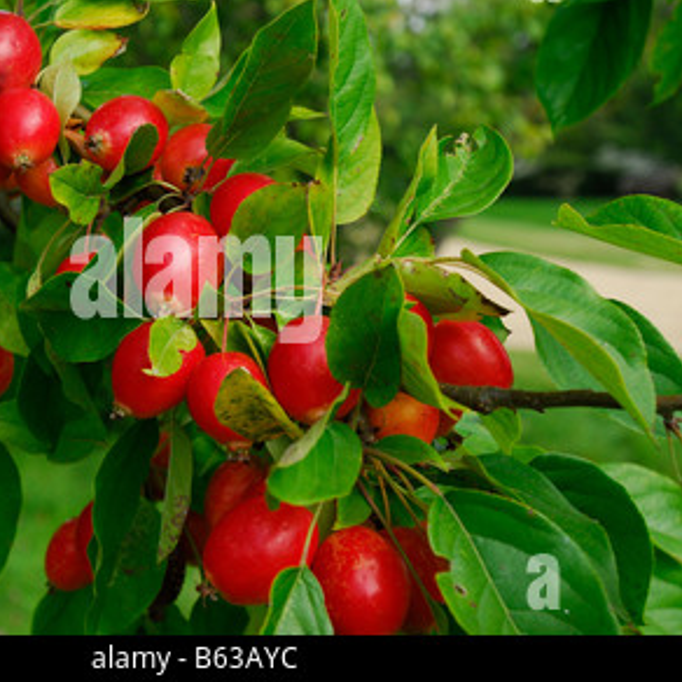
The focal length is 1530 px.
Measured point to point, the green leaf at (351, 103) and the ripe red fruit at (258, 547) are 5.3 inches apart.
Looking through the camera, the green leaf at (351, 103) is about 17.8 inches away.
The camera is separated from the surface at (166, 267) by 16.7 inches.
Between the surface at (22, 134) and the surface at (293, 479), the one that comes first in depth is the surface at (293, 479).
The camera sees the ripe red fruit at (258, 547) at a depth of 16.6 inches.
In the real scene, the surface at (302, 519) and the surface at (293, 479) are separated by 1.5 inches, point to point.
